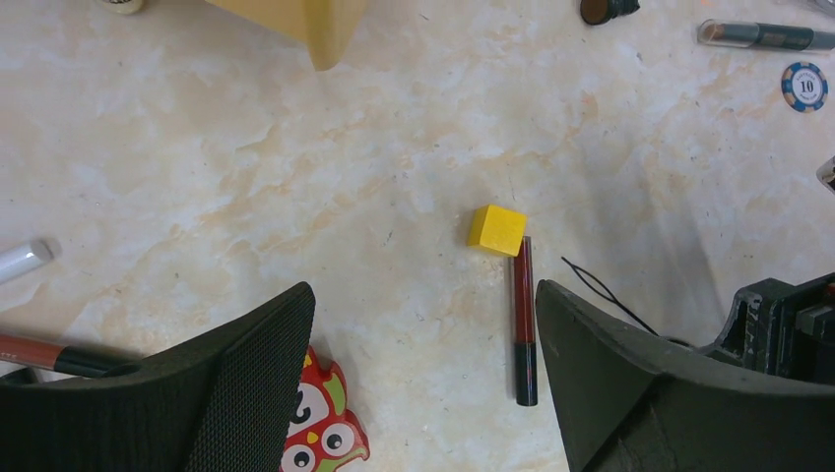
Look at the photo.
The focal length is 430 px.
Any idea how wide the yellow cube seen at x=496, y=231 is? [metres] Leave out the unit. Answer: 0.030
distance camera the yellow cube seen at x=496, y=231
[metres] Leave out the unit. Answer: 0.247
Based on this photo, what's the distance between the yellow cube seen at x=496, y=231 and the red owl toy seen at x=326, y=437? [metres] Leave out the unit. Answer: 0.148
